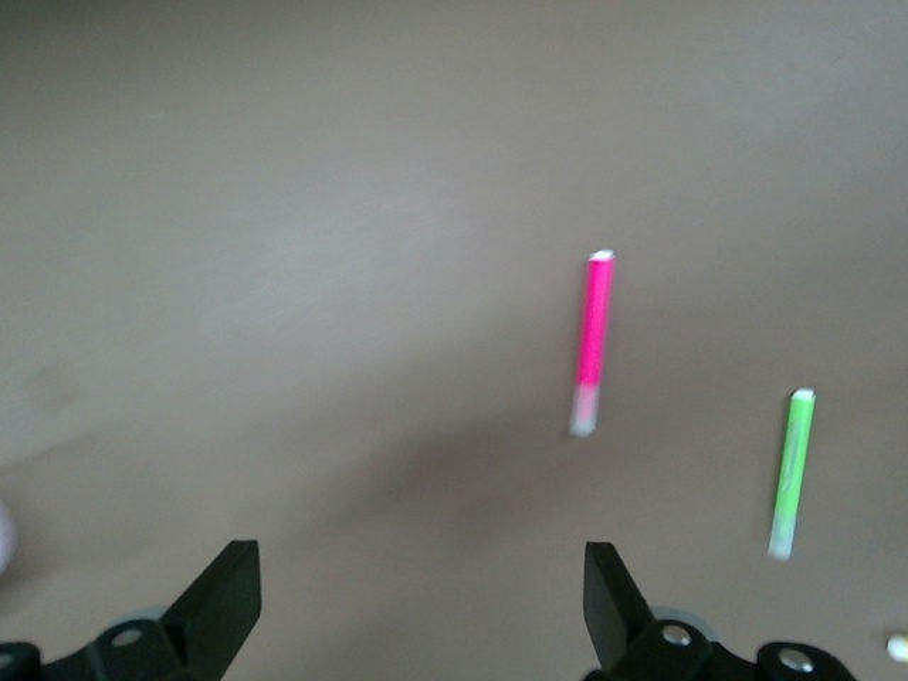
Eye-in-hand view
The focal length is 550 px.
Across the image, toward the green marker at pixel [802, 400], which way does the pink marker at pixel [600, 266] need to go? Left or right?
right
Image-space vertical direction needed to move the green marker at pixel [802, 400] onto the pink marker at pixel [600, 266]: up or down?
up
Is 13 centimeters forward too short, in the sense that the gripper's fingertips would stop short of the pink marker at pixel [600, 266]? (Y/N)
Y
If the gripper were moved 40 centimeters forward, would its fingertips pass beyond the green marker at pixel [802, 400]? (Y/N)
Y
